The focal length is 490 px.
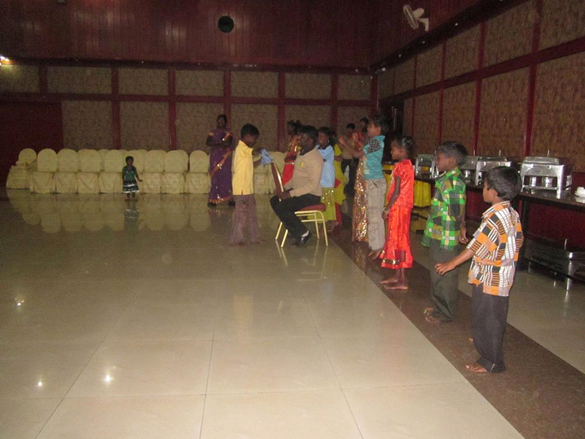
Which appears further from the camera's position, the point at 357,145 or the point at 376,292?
the point at 357,145

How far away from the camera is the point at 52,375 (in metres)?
2.47

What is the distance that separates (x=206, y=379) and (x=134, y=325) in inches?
35.4

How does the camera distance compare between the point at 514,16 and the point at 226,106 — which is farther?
the point at 226,106

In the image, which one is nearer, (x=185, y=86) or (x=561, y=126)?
(x=561, y=126)

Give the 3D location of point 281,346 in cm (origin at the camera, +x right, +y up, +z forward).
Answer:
(-6, -74, 285)

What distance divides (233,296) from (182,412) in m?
1.60

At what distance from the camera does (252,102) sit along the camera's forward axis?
1149 cm

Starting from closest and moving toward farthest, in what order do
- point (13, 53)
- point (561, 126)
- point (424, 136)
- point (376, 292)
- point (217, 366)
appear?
point (217, 366) → point (376, 292) → point (561, 126) → point (424, 136) → point (13, 53)

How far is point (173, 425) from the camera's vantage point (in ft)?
6.77

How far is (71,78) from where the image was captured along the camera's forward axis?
11117 millimetres

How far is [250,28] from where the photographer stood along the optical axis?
1074 cm

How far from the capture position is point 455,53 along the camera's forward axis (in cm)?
743

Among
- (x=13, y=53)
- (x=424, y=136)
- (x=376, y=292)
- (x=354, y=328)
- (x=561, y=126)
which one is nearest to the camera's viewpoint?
(x=354, y=328)

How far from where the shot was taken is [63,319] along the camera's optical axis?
322 cm

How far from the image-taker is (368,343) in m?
2.92

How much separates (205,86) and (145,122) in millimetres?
1648

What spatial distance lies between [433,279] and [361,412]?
1.34m

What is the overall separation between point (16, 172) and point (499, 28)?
969cm

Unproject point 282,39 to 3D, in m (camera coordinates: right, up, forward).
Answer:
(-0.23, 4.00, 10.85)

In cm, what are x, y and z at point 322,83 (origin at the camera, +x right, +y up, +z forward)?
(71, 323, 1162)

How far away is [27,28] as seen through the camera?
34.2 feet

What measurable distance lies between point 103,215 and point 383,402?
242 inches
